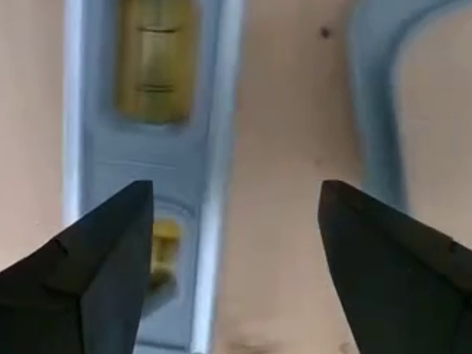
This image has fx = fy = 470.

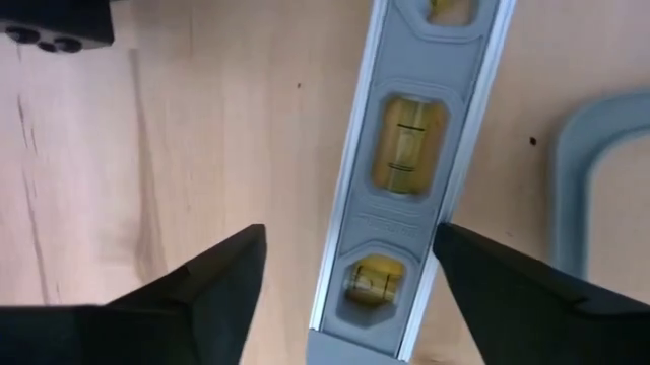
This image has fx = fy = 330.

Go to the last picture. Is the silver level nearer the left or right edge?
Right.

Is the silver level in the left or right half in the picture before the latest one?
Left.

